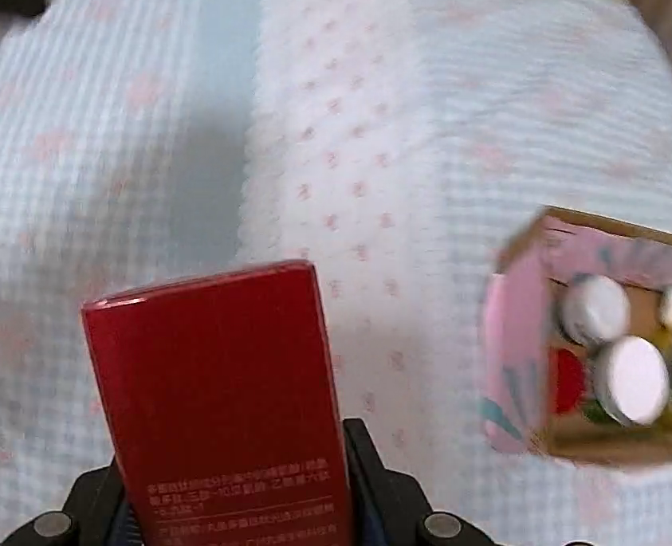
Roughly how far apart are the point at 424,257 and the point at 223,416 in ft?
1.13

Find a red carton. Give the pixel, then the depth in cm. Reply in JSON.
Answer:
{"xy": [223, 465], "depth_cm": 8.2}

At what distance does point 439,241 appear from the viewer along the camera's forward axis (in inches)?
16.42

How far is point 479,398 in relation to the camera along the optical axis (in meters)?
0.38

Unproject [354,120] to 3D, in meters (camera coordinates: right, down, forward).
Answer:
(0.021, -0.142, 0.449)

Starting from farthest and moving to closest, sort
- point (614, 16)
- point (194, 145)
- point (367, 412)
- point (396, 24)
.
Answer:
point (614, 16) > point (396, 24) > point (194, 145) > point (367, 412)

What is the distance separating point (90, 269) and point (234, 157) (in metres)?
0.16

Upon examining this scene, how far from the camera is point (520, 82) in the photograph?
48.8cm

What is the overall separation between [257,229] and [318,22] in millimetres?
256

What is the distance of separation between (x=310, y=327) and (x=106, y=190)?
15.20 inches

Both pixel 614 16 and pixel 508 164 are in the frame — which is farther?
pixel 614 16

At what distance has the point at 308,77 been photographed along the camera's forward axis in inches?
18.21

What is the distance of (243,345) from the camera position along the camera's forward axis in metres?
0.08

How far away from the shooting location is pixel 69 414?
337 millimetres

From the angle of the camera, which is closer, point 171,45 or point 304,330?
point 304,330

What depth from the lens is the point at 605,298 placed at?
36.0cm

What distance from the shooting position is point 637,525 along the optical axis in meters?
0.35

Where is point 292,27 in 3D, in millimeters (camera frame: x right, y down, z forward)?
(-36, -265, 484)
